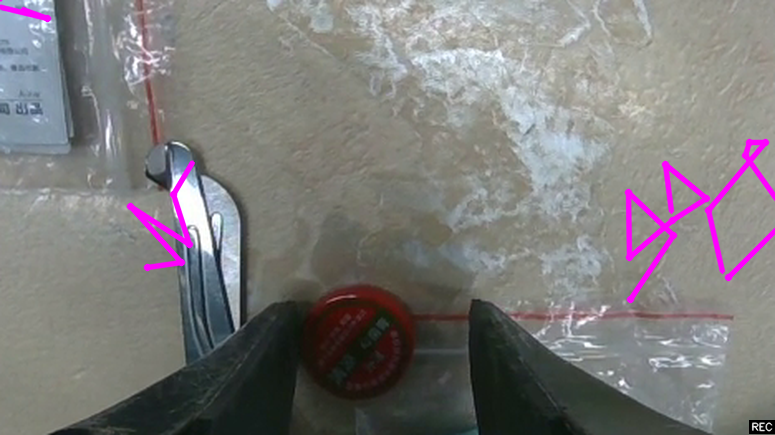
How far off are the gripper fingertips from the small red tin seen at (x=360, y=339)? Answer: 7 mm.
